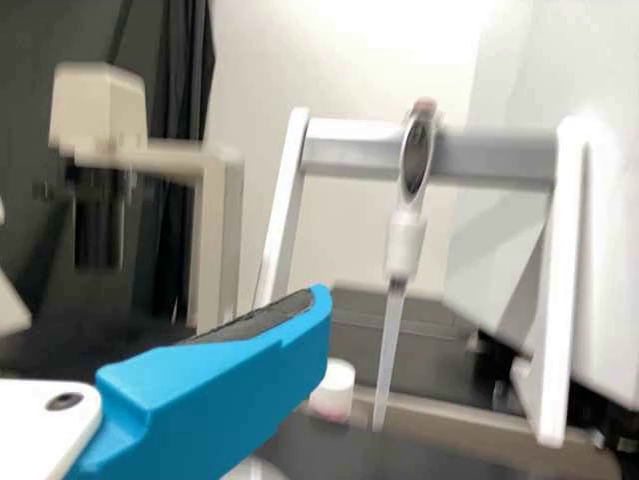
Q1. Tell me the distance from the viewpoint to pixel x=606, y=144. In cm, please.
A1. Around 39.3 cm.

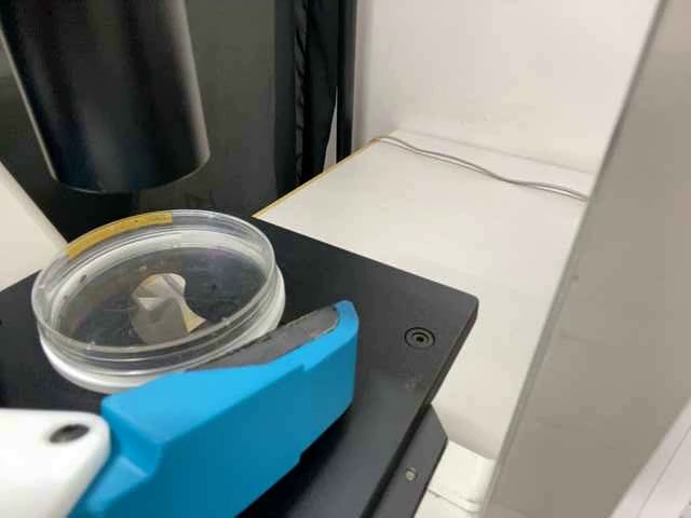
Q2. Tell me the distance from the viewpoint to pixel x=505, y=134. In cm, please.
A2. Around 72.0 cm.

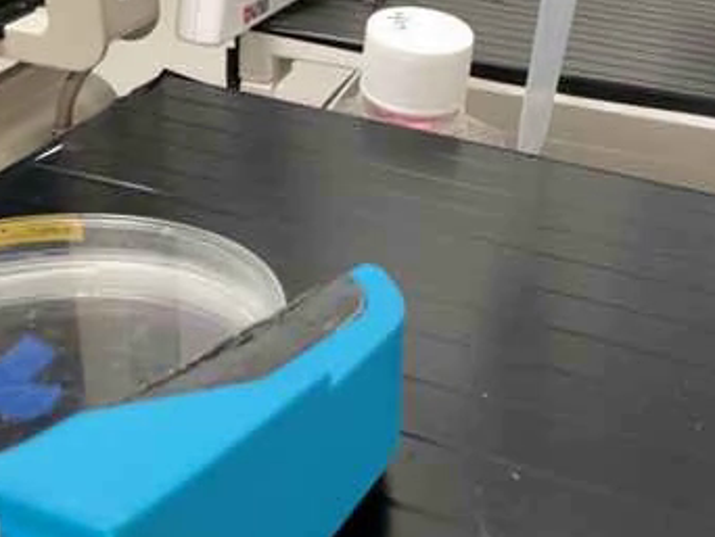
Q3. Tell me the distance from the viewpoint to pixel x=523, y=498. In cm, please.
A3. Around 17.4 cm.

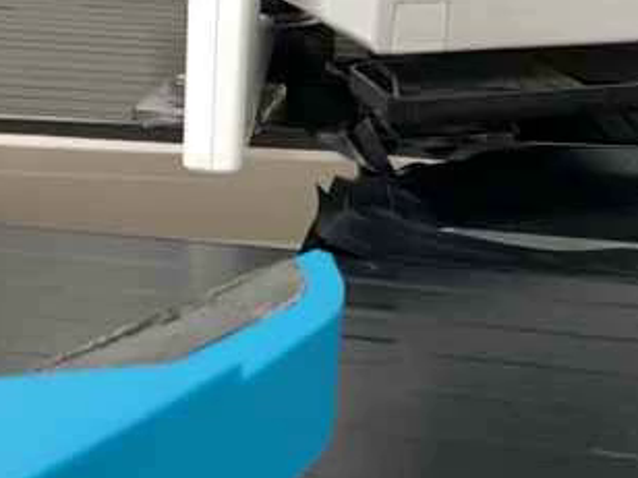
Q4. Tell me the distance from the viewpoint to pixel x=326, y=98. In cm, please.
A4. Around 36.7 cm.

